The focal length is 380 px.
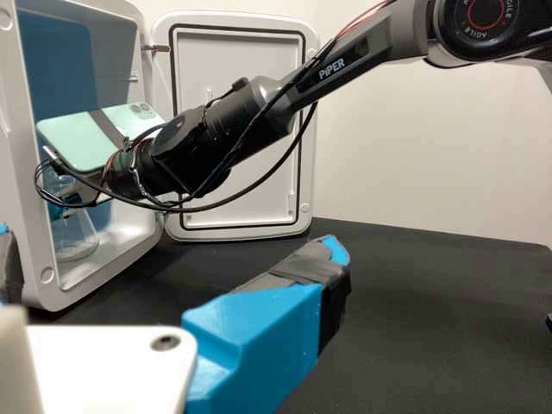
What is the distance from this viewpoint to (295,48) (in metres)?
0.64

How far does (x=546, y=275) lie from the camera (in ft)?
2.02

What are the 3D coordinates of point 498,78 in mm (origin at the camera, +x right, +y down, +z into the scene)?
(402, -233, 703)

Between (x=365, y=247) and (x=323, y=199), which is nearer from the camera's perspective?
(x=365, y=247)

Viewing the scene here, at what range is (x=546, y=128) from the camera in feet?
2.32

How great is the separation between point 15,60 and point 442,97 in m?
0.67

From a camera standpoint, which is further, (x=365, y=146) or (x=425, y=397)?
(x=365, y=146)

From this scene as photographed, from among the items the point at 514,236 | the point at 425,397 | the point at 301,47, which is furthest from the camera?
the point at 514,236

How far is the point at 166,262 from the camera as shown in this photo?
62.2 cm

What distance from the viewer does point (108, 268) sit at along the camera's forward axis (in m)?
0.55

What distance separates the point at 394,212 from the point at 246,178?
1.094 feet

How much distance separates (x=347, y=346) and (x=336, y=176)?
46.1 cm

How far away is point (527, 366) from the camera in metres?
0.41

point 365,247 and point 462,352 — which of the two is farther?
point 365,247

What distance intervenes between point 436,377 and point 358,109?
0.54 metres

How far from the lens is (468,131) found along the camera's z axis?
74.0 cm

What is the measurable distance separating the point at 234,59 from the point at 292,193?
0.833ft

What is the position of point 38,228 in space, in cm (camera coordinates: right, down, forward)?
(-25.8, 2.3, 42.9)

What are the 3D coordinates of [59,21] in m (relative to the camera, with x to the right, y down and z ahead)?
(-0.296, -0.258, 0.539)

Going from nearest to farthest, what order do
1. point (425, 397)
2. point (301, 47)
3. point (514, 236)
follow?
point (425, 397), point (301, 47), point (514, 236)

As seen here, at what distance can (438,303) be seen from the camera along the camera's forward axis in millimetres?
522

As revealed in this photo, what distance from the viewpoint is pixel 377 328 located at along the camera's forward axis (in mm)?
462

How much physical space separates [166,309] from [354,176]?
0.49m
